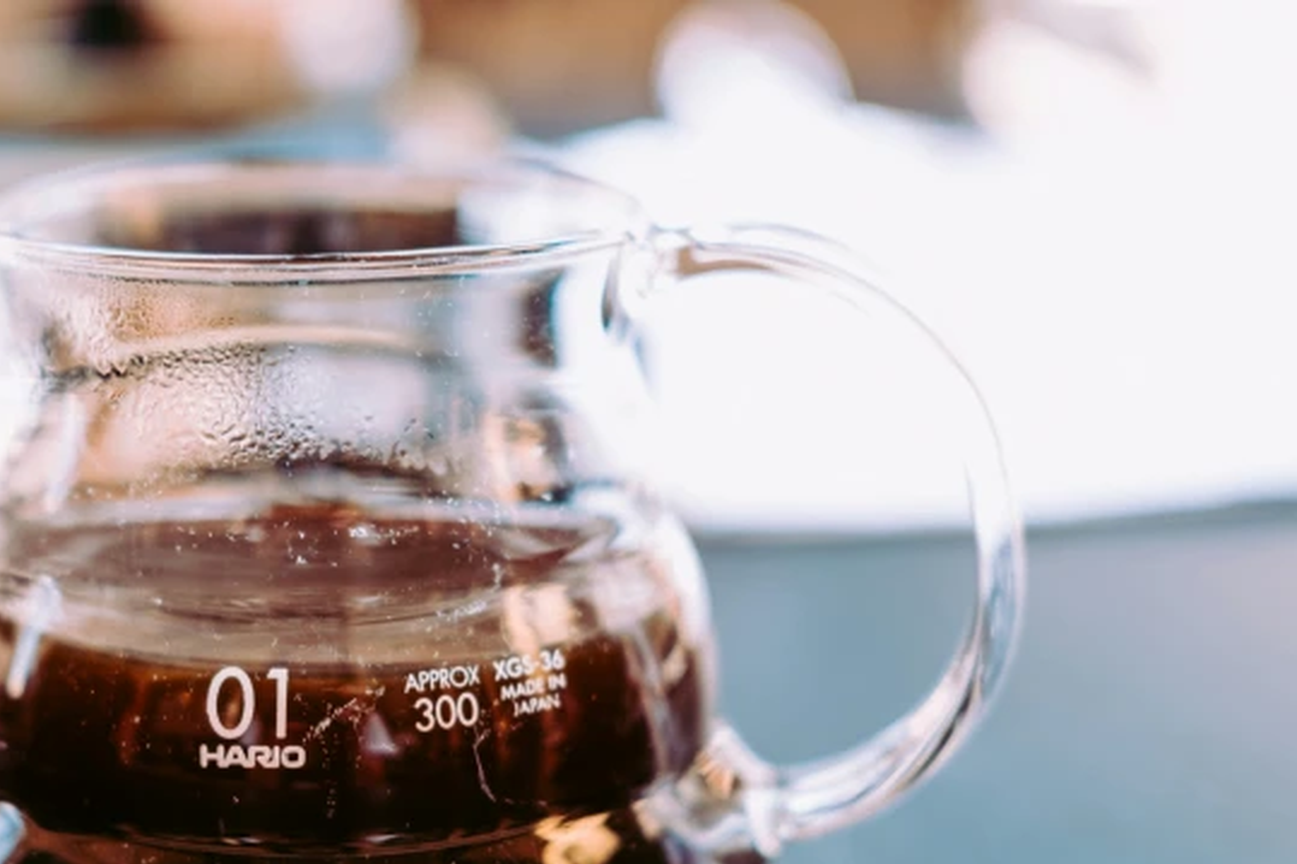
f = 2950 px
* **farther from viewpoint the glass rim vs the glass pitcher:** the glass rim
* **direct distance the glass carafe handle located at (992, 535)–the brewed coffee located at (314, 785):** 9 cm
* **the glass carafe handle aperture needed:** 4 cm
* **lens-to-brewed coffee distance:** 33 cm
